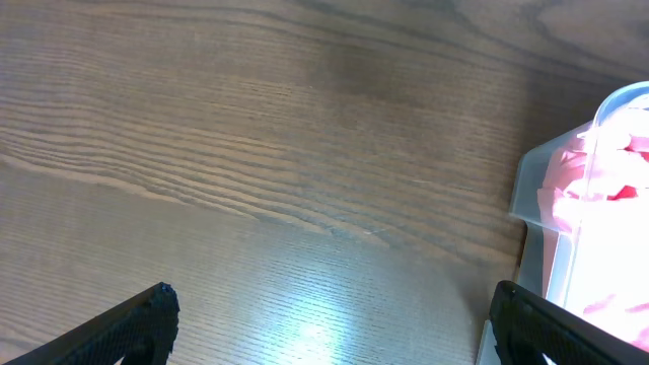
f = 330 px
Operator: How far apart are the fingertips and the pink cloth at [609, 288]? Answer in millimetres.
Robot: 241 millimeters
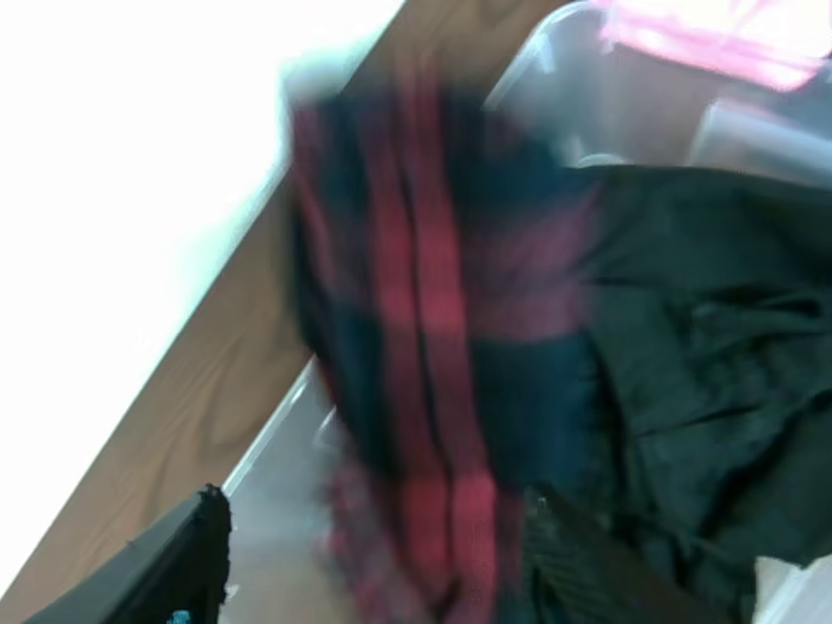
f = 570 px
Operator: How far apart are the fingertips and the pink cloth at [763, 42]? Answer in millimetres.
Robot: 416 millimeters
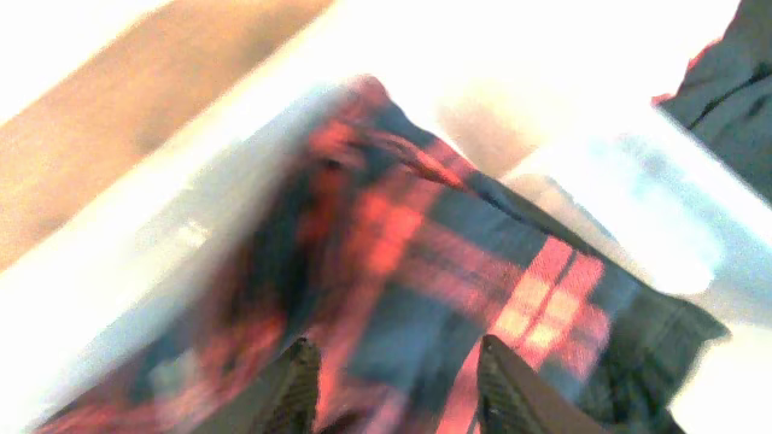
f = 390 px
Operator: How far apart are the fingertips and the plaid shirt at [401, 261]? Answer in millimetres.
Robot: 77 millimeters
